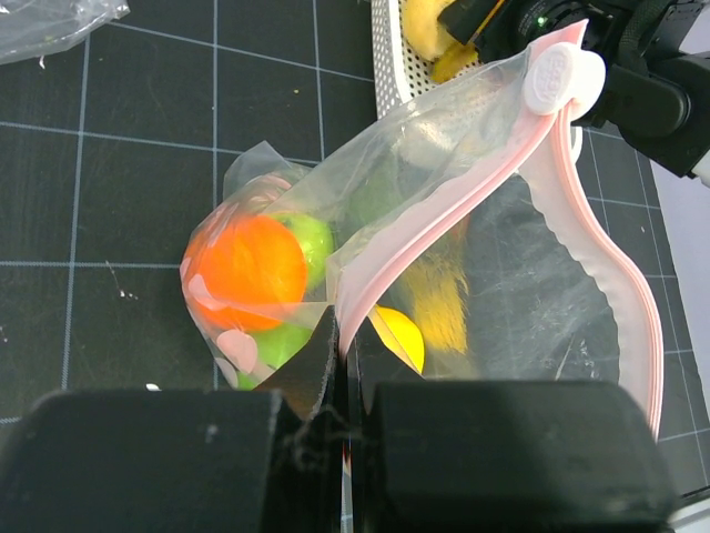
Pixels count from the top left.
Give the depth of pixel (342,46) relative to the camera. I need it in inches. Answer in a sentence.
=> I'd estimate 18.8 inches.
Give the depth of pixel (105,161) relative to the camera. I need it in inches. Answer in a sentence.
=> I'd estimate 13.8 inches.
Give the depth of pixel (627,52) relative to the camera. I need it in inches. Answer in a sentence.
=> I'd estimate 11.0 inches.
Give the depth of pixel (439,207) relative to the camera. I need it in inches. Answer in a sentence.
=> I'd estimate 4.1 inches.
Give the depth of pixel (38,234) relative to the camera. I need it in inches. Answer in a sentence.
=> I'd estimate 12.6 inches.
